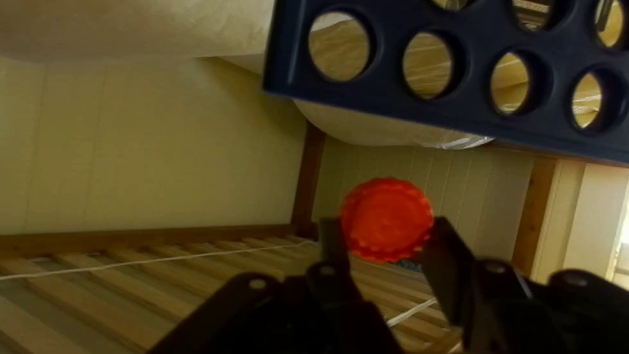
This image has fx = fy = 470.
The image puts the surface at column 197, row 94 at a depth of 166.4 cm.
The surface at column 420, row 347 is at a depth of 106.7 cm.
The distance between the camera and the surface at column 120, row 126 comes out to 143.9 cm.
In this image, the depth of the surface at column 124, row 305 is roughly 95.6 cm.
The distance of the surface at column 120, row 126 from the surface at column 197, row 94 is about 31.9 cm.
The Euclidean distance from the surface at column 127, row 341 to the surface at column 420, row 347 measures 62.9 cm.
